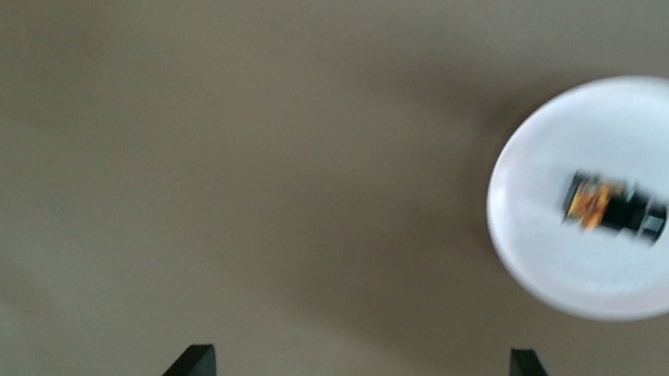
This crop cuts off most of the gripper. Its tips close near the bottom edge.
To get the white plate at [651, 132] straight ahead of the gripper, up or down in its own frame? up
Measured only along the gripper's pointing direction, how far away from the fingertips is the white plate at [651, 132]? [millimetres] 193 mm
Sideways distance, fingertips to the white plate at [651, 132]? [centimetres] 18.8 cm right
